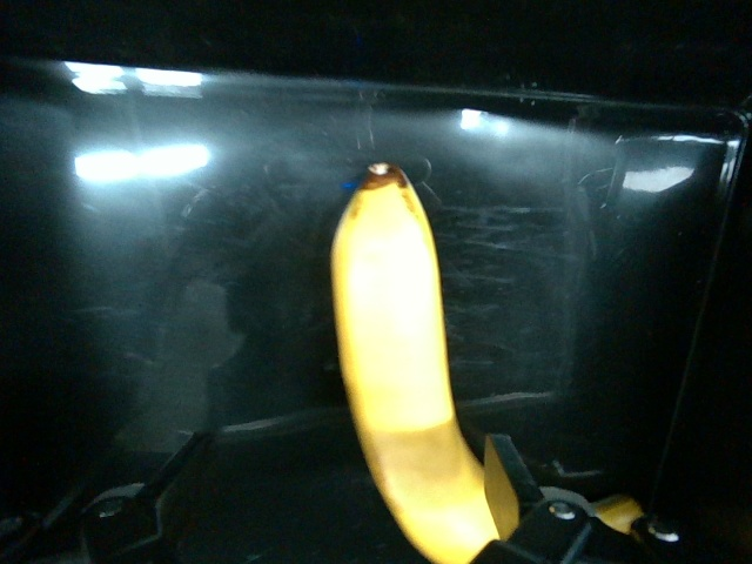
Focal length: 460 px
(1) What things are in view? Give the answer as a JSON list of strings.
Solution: ["banana", "black gripper fingers", "shiny black surface"]
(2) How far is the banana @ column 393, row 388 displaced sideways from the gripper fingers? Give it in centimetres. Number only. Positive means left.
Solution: -1.5
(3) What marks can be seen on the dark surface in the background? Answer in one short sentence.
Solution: The shiny dark surface has faint scratches and smudges, along with bright light reflections.
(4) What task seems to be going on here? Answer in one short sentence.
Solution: A gripper seems to be picking up or placing a banana.
